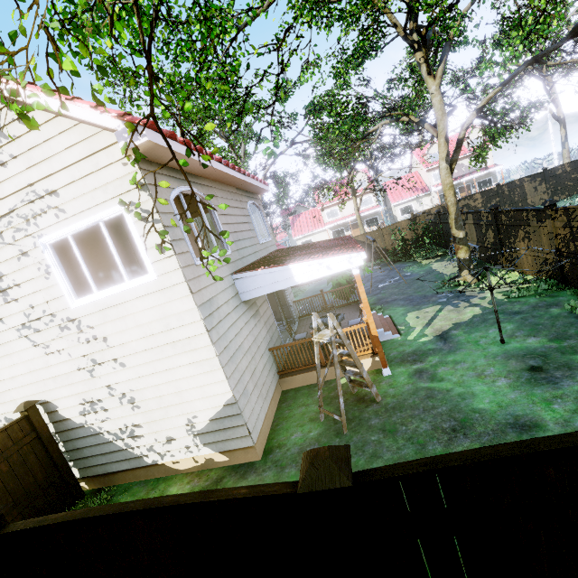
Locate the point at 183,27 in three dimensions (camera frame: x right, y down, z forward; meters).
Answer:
(-4.03, -10.02, 11.08)

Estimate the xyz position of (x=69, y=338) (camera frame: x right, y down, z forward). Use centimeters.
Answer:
(-445, 100, 584)

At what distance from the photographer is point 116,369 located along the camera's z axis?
583cm

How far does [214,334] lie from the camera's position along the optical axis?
552cm

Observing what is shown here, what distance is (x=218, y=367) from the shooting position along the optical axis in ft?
17.9

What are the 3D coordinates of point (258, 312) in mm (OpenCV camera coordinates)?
(-861, 656, 8227)

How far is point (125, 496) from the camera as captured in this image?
243 inches

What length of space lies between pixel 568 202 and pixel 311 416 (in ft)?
69.6

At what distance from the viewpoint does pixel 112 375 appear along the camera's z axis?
5895mm

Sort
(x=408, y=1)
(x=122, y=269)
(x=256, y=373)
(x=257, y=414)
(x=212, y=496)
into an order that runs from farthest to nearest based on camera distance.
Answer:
(x=408, y=1)
(x=256, y=373)
(x=257, y=414)
(x=122, y=269)
(x=212, y=496)

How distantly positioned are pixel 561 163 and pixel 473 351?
171ft

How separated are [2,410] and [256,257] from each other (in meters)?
7.30

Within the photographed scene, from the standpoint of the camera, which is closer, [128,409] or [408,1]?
[128,409]

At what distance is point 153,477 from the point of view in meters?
6.40

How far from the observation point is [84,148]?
15.9 feet

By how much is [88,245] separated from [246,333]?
4.43m

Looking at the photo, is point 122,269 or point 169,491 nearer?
point 122,269

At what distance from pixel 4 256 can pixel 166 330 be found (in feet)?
11.6

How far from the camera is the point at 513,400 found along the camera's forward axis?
5148 mm

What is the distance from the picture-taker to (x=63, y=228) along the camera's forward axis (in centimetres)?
527

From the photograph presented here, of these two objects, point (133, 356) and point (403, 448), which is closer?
point (403, 448)

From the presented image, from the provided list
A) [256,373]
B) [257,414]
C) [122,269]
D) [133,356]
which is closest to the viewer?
[122,269]

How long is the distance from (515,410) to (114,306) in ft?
24.3
